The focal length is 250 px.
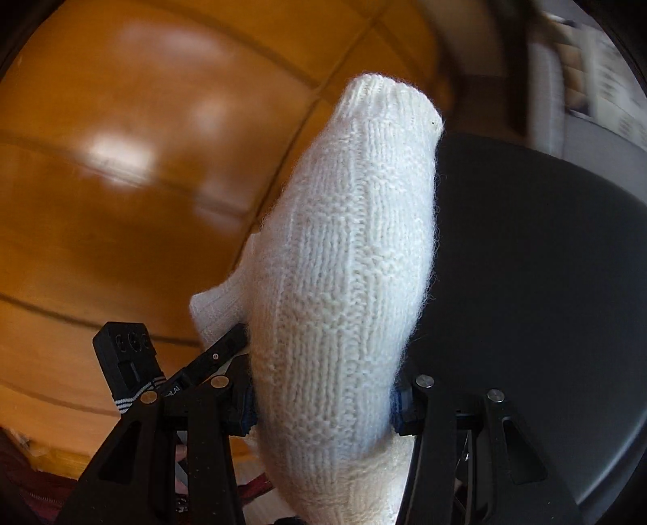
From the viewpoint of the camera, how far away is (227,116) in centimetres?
47.9

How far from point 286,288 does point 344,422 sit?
2.15 inches

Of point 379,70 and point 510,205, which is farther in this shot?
point 379,70

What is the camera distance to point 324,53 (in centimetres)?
49.9

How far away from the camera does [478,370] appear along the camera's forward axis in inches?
11.76

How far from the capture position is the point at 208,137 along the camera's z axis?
484 mm

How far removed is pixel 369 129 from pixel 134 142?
0.56 m

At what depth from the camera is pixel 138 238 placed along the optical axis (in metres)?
0.49

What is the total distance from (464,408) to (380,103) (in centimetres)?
15.0

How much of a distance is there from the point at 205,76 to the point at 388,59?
601 millimetres

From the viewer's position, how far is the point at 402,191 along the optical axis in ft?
0.33

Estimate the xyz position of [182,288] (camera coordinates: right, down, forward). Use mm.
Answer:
(-383, 60, 615)

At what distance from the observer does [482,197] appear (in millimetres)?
353

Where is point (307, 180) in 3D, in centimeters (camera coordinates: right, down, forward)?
(-0.6, -3.8, 10.6)

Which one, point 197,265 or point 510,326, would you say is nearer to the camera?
point 510,326

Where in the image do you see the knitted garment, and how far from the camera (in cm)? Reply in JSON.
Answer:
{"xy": [348, 242], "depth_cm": 8.9}

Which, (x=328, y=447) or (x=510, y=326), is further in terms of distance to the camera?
(x=510, y=326)

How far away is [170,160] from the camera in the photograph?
458mm
